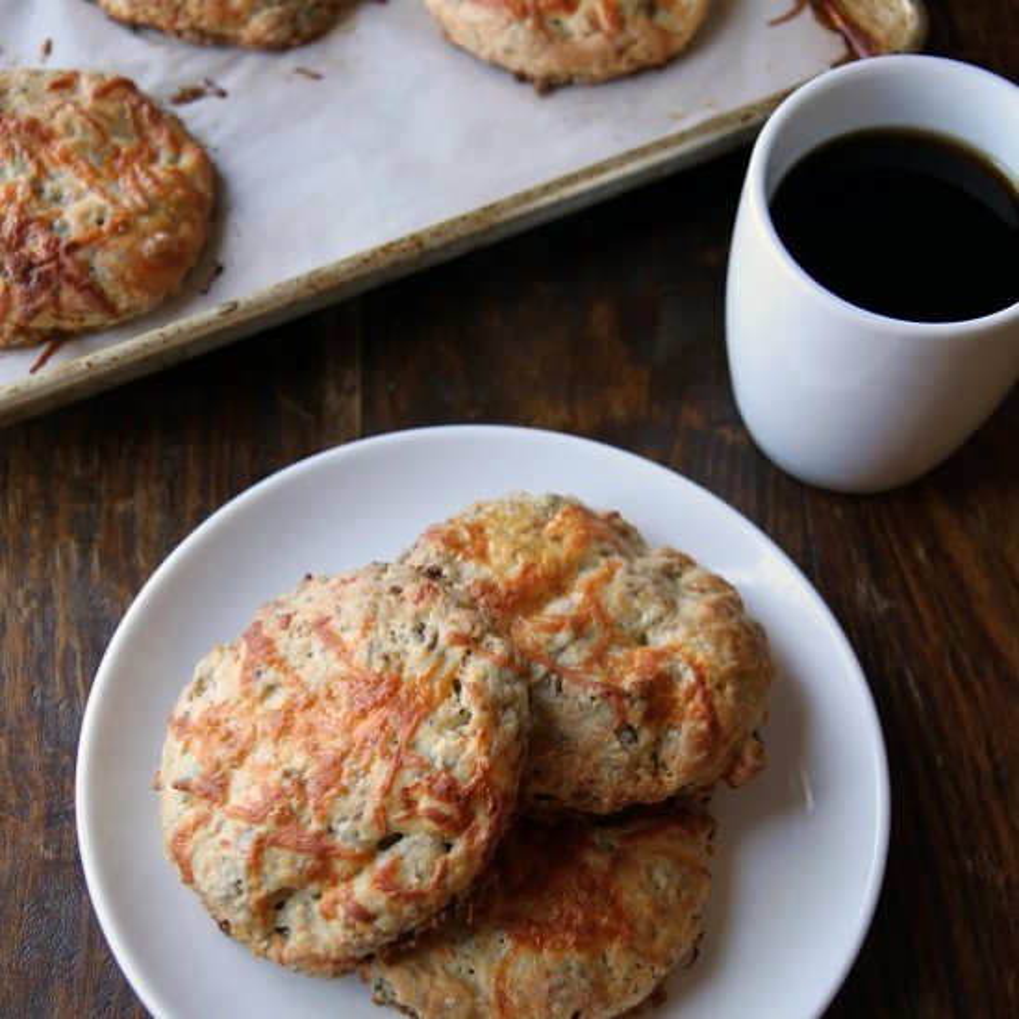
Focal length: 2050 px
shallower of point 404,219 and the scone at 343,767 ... The scone at 343,767.
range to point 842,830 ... 50.4 cm.
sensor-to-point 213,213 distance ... 59.5 cm.
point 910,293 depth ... 52.7 cm.
